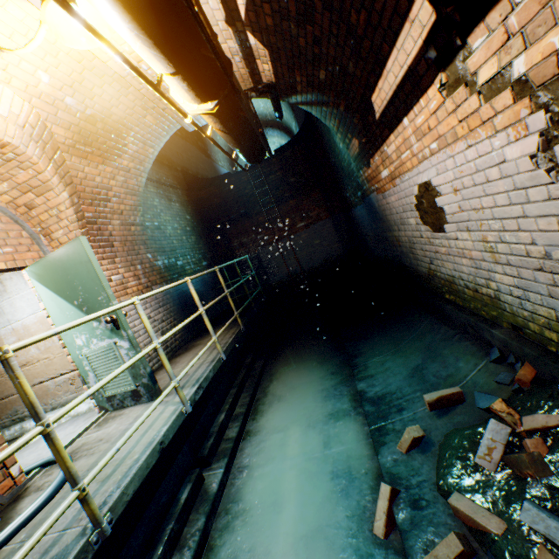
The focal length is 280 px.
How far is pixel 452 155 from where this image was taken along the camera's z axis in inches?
87.7

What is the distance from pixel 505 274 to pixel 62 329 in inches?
132

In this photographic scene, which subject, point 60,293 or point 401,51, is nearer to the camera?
point 401,51

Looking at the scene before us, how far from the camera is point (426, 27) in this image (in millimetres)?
1827

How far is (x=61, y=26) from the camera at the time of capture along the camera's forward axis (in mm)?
2135

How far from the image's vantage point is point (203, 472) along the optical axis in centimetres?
314

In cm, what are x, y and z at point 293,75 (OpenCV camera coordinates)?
(19, -285, 390)

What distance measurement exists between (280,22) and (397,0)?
1.54m

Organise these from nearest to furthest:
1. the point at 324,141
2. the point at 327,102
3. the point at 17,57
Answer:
the point at 17,57 → the point at 327,102 → the point at 324,141

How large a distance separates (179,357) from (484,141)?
5.04m

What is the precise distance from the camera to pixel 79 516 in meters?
1.90

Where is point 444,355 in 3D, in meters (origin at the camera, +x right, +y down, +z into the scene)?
(1.82, 0.84, 3.10)

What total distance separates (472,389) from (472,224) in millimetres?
1453

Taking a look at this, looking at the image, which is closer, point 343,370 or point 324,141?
point 343,370

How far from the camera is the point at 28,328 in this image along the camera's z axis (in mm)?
4059

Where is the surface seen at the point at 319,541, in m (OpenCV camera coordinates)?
(0.30, 1.98, 2.11)

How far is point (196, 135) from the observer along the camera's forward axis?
501 inches

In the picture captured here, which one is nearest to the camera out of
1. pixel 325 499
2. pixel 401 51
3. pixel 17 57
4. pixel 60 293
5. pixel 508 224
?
pixel 508 224

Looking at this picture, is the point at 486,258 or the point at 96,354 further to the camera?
the point at 96,354

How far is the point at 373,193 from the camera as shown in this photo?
496 cm

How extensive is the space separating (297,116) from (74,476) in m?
13.6

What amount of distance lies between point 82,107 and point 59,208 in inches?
50.6

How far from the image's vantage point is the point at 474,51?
158cm
